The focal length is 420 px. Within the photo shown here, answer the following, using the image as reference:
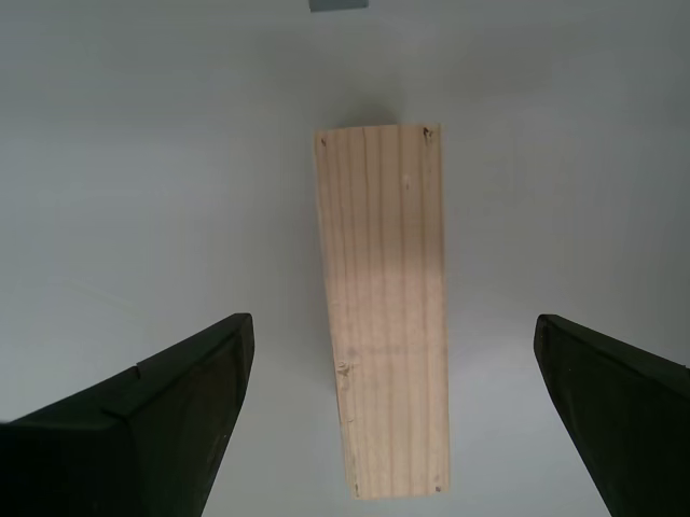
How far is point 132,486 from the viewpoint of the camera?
5.9cm

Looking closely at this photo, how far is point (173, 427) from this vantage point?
0.07 meters

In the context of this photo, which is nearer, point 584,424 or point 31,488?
point 31,488

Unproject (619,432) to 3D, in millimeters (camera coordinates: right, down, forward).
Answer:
(49, 30, 77)

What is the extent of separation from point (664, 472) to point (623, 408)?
0.01 m

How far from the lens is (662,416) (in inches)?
2.65

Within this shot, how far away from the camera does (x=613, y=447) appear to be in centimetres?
7.8

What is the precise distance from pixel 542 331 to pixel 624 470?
0.03m

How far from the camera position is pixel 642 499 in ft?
0.24

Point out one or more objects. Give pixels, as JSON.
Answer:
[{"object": "block", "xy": [384, 311]}]

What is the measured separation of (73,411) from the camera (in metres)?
0.06

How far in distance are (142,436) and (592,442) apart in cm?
8.2

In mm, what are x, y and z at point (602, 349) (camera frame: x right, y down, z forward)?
(48, 16, 82)

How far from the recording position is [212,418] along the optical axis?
0.270 ft

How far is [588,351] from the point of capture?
84mm

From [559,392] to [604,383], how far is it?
1.6 centimetres
